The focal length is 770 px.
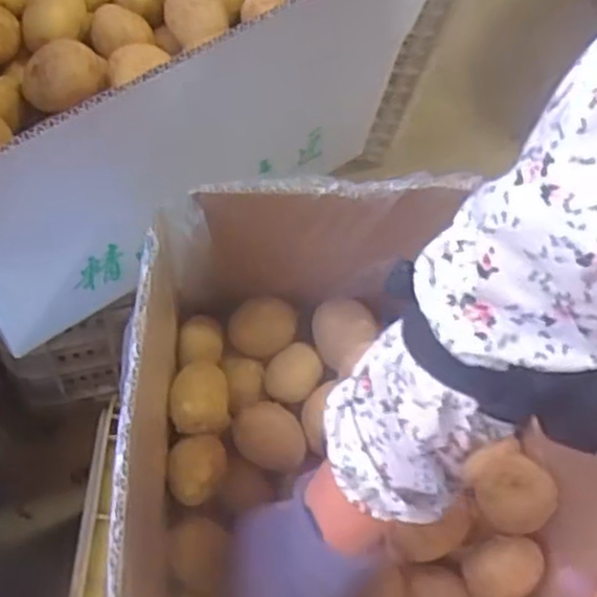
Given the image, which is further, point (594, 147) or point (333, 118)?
point (333, 118)

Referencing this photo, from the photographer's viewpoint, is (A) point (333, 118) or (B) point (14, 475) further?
(B) point (14, 475)

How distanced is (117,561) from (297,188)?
0.25 m

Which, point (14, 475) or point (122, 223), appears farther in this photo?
point (14, 475)

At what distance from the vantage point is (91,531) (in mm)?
673

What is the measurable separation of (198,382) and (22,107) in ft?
0.83

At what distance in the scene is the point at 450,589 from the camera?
0.55 metres

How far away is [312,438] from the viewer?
0.59 m

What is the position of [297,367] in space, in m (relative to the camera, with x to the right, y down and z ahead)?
(-0.003, 0.054, 0.611)

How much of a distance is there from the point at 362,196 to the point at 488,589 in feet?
0.90

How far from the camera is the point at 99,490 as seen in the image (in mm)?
684

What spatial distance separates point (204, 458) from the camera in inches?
21.92

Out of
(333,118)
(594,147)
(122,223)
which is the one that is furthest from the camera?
(333,118)

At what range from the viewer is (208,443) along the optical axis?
1.845 feet

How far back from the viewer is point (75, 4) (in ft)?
1.97

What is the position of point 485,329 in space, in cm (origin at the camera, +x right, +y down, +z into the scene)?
(7.6, 1.3, 33.7)

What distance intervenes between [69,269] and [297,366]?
194 millimetres

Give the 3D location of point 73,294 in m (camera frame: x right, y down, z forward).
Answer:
(-0.187, -0.004, 0.617)

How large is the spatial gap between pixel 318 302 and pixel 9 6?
1.152ft

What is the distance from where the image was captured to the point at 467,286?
333mm

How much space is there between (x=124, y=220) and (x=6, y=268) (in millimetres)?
97

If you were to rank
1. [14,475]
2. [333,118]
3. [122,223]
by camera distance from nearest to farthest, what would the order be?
1. [122,223]
2. [333,118]
3. [14,475]

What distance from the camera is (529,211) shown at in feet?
0.98
